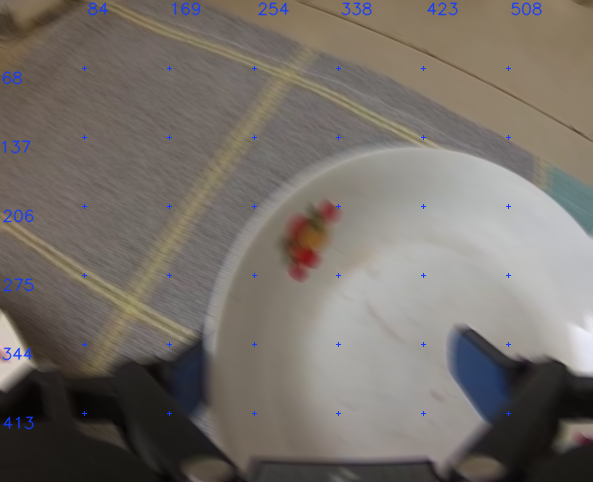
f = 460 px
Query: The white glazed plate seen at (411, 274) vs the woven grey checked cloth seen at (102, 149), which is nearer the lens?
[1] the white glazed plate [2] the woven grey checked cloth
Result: 1
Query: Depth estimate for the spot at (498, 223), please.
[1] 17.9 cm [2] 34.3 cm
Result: 1
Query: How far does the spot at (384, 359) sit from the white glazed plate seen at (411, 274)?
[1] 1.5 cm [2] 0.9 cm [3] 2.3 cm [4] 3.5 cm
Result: 4
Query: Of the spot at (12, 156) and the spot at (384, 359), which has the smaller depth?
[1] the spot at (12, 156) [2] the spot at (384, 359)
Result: 2
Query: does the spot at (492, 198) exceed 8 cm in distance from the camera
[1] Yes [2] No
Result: 1
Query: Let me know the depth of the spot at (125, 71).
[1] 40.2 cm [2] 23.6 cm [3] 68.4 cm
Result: 2
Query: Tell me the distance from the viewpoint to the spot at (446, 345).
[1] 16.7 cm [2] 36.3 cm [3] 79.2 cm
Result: 1
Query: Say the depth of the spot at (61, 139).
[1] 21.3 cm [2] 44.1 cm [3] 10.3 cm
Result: 1
